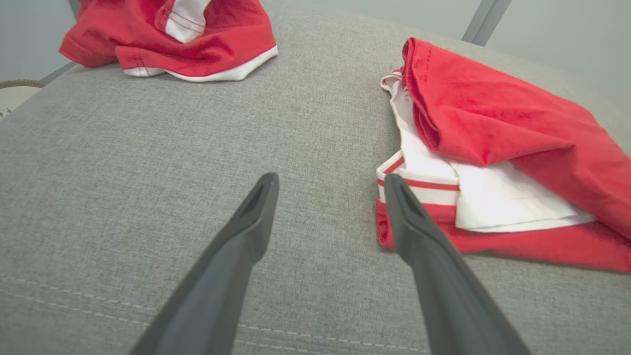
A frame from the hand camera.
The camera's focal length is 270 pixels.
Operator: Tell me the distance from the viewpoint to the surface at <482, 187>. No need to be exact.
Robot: Roughly 0.16 m.
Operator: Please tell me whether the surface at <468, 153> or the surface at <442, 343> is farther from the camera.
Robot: The surface at <468, 153>.
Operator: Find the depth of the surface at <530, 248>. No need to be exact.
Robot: Roughly 0.16 m.
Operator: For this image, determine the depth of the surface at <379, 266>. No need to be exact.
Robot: Roughly 0.15 m.
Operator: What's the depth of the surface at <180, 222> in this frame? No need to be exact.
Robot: Roughly 0.15 m.
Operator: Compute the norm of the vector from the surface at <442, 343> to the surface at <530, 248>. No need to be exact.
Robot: Roughly 0.15 m.
